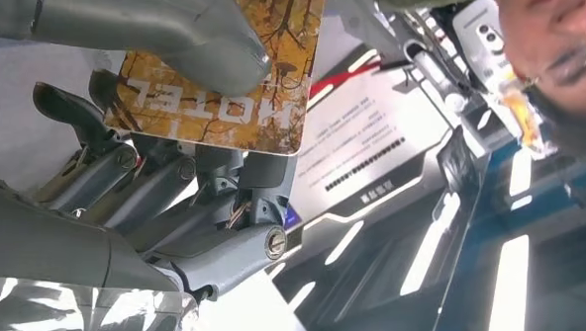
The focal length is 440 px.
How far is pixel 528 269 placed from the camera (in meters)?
3.018

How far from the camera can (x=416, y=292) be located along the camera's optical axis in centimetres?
404.4

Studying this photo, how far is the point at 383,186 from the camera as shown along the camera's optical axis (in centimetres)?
590.0

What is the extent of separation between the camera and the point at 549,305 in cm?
280.0

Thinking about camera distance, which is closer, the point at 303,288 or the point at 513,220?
the point at 513,220

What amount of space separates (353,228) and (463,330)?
106.70 inches

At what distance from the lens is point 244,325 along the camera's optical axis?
3730mm

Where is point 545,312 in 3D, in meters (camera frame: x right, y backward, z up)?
(1.468, -2.776, -0.859)

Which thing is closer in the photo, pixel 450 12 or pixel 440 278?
pixel 450 12

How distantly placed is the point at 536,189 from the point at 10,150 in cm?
417.4

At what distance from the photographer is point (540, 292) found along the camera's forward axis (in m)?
2.941

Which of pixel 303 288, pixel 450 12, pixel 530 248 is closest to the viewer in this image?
pixel 450 12

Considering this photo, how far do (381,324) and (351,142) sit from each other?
2.657 meters

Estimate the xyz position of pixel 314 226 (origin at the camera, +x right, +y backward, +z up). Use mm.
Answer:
(245, -5575, -756)

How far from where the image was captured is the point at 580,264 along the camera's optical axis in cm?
298.9

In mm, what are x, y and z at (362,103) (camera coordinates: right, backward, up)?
(931, -6083, 855)

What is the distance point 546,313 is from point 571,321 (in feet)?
0.497

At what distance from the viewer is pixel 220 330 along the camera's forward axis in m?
3.554

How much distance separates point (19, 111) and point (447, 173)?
4210mm

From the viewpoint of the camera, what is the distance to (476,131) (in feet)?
19.945

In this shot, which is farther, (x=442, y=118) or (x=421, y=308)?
(x=442, y=118)

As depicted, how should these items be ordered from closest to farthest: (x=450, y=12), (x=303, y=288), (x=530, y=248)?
(x=450, y=12)
(x=530, y=248)
(x=303, y=288)

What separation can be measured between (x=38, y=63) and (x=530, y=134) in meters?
2.261
